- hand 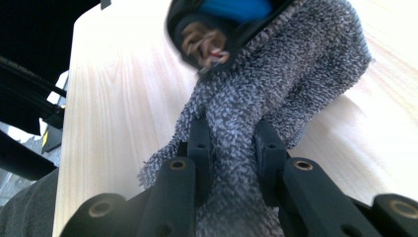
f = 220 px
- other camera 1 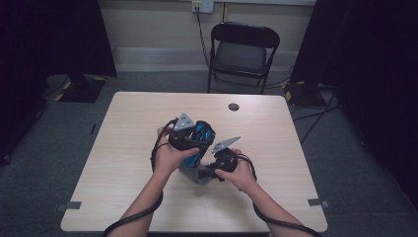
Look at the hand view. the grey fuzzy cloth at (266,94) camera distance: 9.3 centimetres
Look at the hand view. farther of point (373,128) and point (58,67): point (58,67)
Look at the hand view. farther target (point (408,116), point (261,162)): point (408,116)
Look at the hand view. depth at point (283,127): 11.0 centimetres
